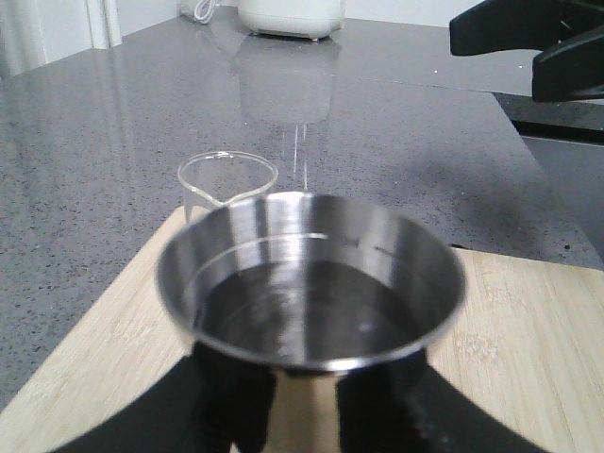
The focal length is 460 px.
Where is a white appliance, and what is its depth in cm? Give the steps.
Position in the image: (311, 19)
Edge pixels: (242, 20), (343, 20)
Span in the image = 343 - 242 = 101 px
True span: about 19.9 cm
Distance = focal length * true span / span in the image = 460 * 19.9 / 101 = 90.6 cm
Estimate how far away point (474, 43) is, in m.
0.278
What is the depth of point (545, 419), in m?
0.194
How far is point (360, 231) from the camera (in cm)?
12.0
